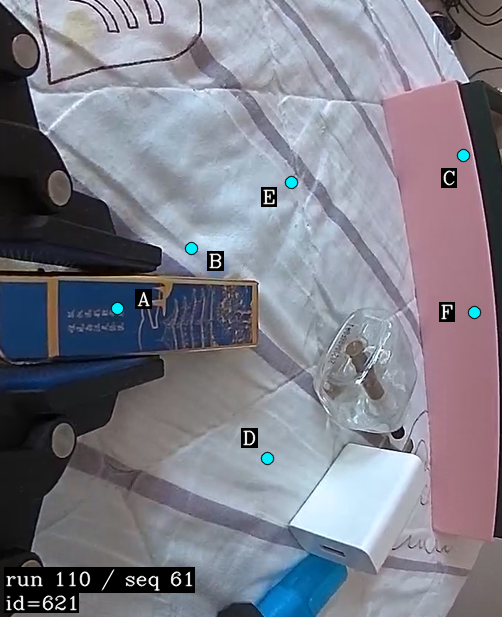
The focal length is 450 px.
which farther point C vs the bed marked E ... Point C
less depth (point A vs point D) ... Point A
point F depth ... 22 cm
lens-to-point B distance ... 14 cm
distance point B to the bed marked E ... 5 cm
